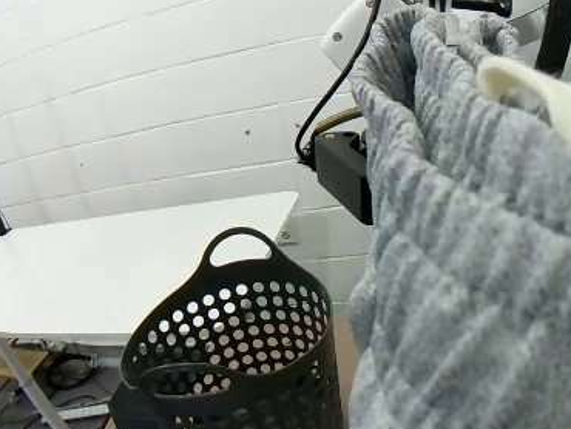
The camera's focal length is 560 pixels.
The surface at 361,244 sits 182cm from the camera.
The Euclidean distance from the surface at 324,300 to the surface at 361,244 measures 127cm.
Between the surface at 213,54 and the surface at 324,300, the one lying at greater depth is the surface at 213,54.
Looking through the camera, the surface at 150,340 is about 64cm away.
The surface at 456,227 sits 8cm from the camera.
